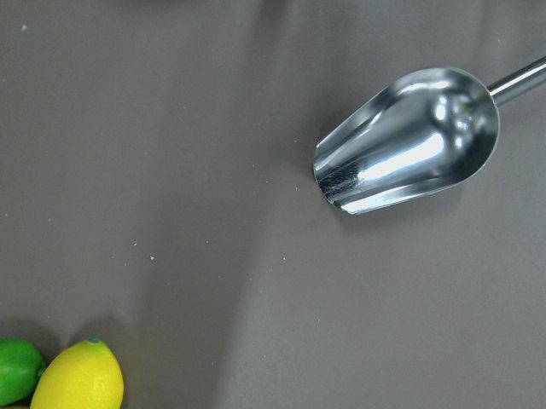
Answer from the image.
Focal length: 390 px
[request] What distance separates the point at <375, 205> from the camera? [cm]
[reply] 34.2 cm
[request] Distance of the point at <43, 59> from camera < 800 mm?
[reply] yes
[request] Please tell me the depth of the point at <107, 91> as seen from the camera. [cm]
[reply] 36.3 cm
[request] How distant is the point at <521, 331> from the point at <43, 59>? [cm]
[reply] 49.5 cm
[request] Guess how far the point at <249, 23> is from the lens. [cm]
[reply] 36.2 cm
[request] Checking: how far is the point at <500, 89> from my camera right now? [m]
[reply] 0.308 m
